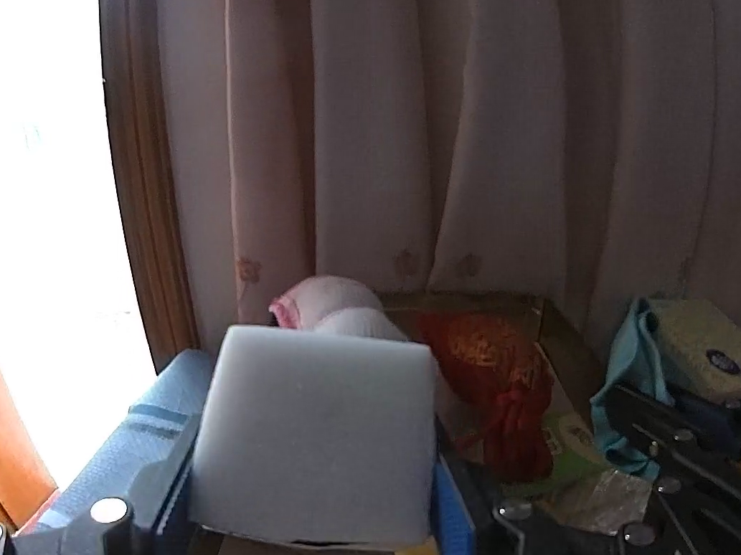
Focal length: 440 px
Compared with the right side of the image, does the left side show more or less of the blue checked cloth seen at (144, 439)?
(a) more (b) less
a
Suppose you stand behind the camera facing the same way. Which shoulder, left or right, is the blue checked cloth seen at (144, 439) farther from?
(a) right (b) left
a
